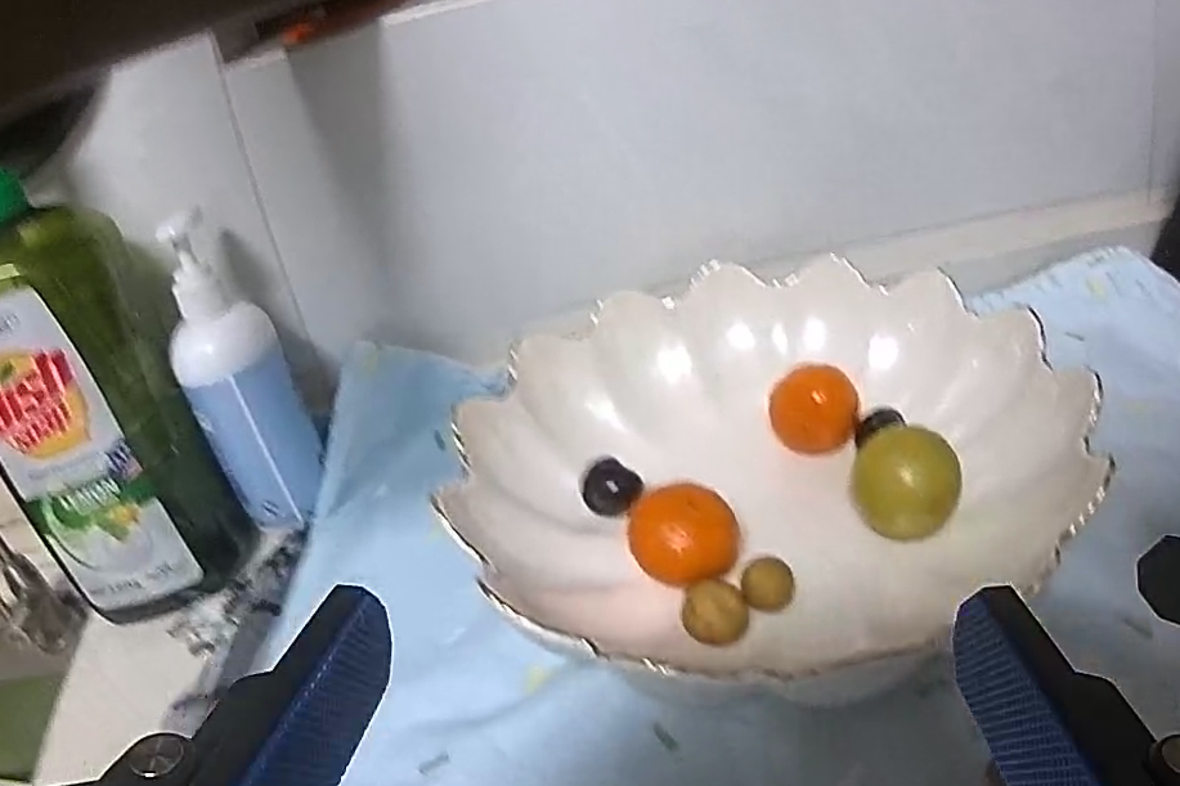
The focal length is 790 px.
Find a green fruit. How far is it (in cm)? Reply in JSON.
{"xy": [907, 480], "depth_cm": 31.3}
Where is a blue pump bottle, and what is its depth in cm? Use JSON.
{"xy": [238, 381], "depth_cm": 35.3}
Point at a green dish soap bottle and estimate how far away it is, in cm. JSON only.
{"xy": [71, 407], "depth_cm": 29.4}
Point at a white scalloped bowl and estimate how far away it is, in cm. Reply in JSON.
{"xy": [991, 329], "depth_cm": 37.7}
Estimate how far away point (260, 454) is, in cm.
37.4
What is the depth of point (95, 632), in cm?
35.6
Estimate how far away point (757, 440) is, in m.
0.412
